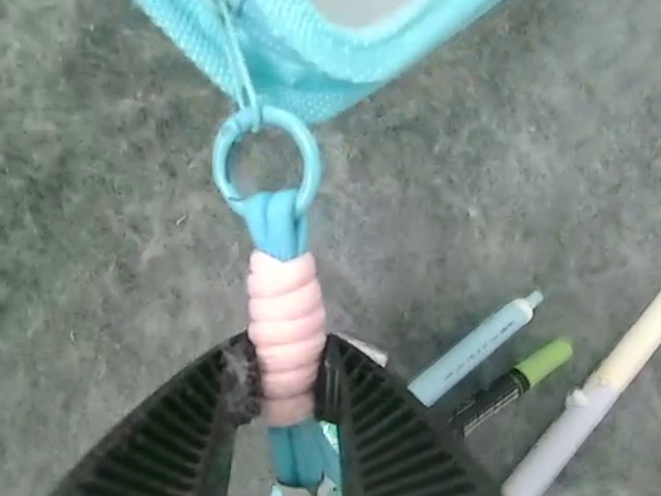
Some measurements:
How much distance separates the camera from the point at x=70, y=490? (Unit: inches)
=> approximately 3.2 inches
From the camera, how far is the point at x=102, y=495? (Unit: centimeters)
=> approximately 8.2 centimeters
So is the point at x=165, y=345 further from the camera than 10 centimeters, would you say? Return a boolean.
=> true
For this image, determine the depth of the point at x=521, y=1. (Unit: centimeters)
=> approximately 23.9 centimeters
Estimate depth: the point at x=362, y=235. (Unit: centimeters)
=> approximately 22.6 centimeters
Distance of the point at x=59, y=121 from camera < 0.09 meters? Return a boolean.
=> false
